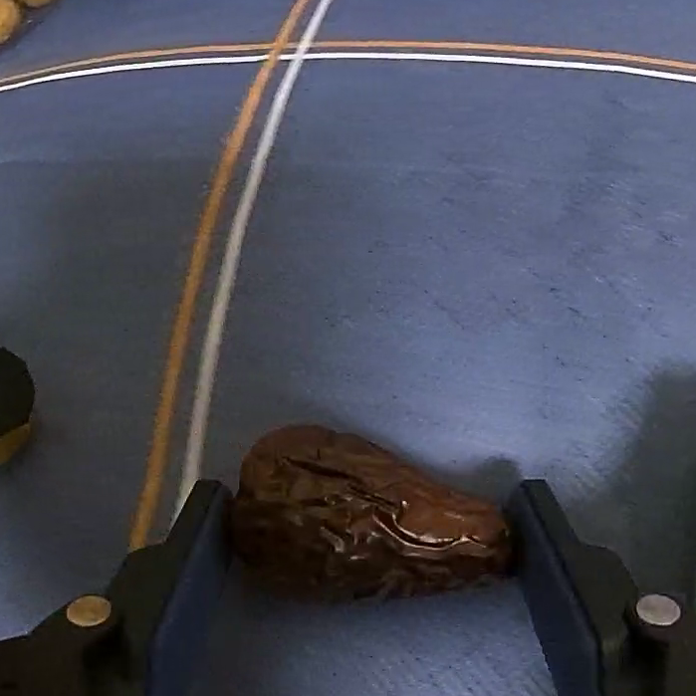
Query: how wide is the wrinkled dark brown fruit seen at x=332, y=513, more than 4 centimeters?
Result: nope
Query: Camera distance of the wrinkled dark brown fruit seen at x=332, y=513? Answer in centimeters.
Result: 10.2 centimeters
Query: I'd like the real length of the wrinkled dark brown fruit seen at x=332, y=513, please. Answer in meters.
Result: 0.050 meters
